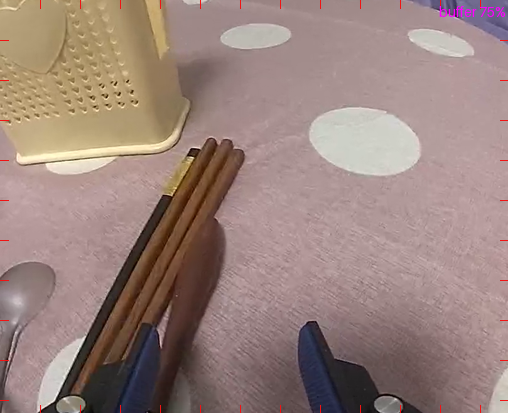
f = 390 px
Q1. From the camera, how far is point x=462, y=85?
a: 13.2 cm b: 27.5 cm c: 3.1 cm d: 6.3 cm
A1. b

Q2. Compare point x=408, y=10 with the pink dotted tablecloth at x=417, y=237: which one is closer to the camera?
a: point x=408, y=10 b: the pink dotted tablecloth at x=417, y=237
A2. b

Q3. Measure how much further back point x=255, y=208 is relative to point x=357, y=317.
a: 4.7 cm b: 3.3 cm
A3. a

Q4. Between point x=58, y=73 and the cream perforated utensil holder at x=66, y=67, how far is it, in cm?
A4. 0.9 cm.

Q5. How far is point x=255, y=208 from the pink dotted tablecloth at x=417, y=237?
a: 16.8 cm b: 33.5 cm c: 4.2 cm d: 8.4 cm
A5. d

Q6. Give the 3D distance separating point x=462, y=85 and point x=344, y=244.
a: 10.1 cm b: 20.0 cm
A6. b

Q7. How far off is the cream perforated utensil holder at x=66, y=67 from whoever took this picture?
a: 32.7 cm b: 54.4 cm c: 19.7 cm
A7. c

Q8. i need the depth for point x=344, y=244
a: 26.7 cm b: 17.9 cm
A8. b

